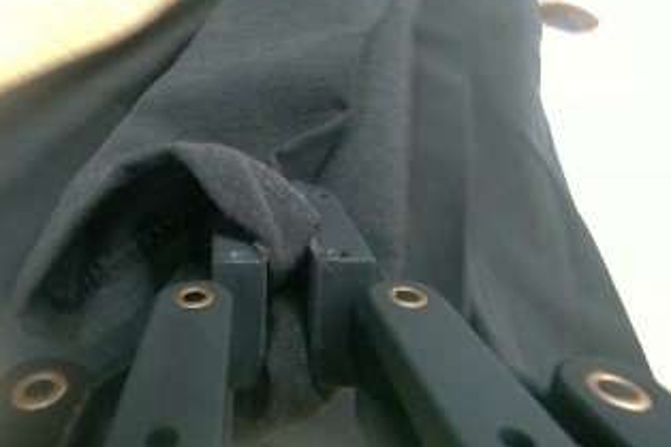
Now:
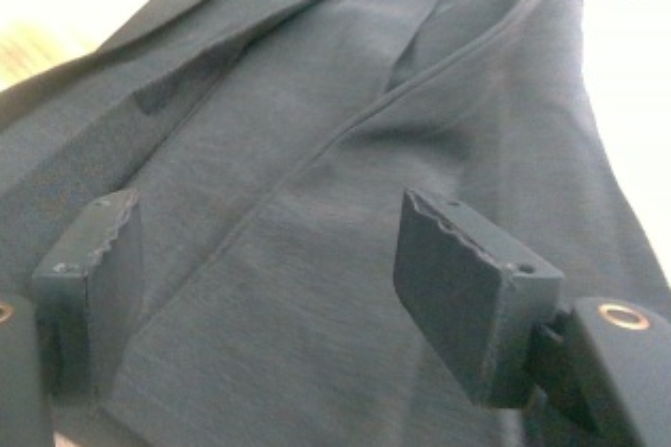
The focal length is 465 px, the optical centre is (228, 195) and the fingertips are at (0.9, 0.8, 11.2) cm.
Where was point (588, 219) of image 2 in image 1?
[539, 222]
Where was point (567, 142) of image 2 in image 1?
[524, 161]
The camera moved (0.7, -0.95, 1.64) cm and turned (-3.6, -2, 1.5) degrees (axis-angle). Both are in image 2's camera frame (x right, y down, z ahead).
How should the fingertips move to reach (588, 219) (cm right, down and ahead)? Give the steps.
In image 1: (539, 222)
Lens distortion: too large to triangulate
Depth by eye: about 22.1 cm
Right of the camera: about 17.3 cm
Down from the camera: about 1.1 cm
From the fingertips = (right, down, depth) - fingertips = (17.3, 1.1, 22.1) - (0.9, 0.8, 11.2) = (16.4, 0.3, 10.9) cm
Would closing now pinch that exact spot? no
